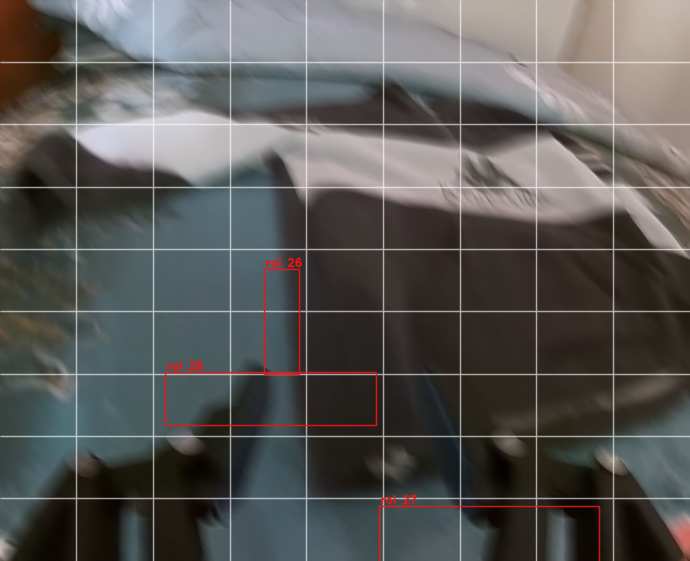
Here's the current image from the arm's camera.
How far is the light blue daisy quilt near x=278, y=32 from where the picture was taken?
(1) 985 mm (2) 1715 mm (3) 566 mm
(3) 566 mm
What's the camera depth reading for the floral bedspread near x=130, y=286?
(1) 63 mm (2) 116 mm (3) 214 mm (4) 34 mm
(3) 214 mm
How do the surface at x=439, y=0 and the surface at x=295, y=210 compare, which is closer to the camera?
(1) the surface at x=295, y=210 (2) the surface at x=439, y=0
(1) the surface at x=295, y=210
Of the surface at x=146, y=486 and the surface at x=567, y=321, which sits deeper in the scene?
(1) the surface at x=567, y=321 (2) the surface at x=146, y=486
(1) the surface at x=567, y=321
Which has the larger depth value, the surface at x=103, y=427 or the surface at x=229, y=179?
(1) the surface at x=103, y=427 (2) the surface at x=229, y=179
(2) the surface at x=229, y=179
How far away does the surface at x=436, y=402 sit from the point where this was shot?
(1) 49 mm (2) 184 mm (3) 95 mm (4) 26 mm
(3) 95 mm
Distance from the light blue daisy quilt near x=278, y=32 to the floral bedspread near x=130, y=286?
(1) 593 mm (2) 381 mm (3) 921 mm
(1) 593 mm
